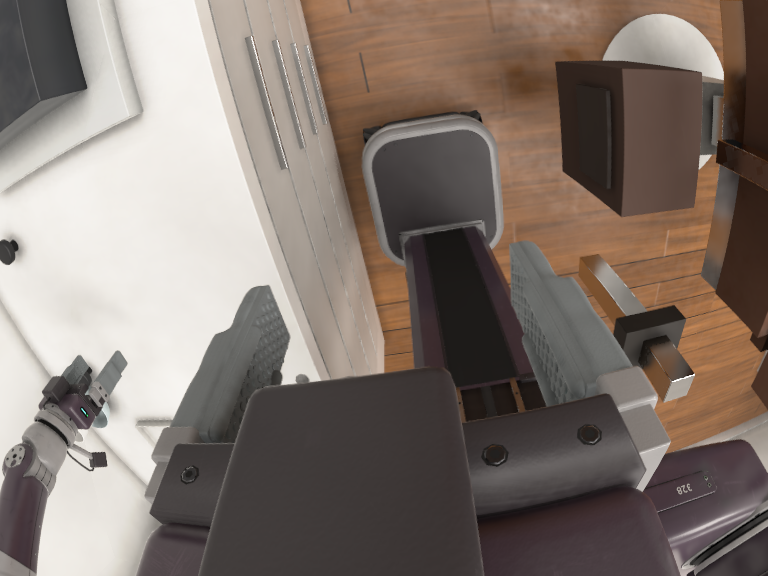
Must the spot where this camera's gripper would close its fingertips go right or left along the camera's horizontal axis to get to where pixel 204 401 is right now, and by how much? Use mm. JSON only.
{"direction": "left", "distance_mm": 54}

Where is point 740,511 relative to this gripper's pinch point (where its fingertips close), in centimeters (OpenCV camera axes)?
(26.6, 16.7, 2.2)

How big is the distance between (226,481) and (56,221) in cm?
69.2

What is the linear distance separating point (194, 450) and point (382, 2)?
1.349m

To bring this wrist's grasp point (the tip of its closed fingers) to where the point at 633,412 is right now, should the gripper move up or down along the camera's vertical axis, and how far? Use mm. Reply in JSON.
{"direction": "down", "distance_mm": 25}

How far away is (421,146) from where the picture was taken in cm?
107.0

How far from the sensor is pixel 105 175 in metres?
0.455

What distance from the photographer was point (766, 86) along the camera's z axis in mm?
426

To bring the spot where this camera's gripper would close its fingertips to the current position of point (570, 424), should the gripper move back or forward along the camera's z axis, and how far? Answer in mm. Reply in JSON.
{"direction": "back", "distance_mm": 94}

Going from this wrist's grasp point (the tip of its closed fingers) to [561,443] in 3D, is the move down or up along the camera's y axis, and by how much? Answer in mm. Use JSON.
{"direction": "down", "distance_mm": 25}

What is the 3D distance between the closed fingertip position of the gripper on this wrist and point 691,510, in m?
0.265

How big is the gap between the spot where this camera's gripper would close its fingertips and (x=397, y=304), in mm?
1502

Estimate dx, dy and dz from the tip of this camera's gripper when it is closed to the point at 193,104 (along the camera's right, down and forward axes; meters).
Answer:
(-0.236, -0.227, 0.256)

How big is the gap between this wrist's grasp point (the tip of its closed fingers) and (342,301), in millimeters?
828

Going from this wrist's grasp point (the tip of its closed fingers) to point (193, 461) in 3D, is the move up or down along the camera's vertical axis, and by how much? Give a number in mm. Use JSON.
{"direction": "down", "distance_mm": 35}

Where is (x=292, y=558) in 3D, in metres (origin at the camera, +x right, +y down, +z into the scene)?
(-0.010, 0.028, 0.034)

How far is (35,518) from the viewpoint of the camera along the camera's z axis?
0.284 m

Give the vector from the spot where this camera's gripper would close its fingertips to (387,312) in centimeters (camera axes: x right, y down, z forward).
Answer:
(1.1, 10.1, 152.2)

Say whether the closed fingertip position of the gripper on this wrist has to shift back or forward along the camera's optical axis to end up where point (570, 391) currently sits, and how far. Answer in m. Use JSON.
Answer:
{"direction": "back", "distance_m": 0.071}

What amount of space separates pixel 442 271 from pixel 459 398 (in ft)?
1.371
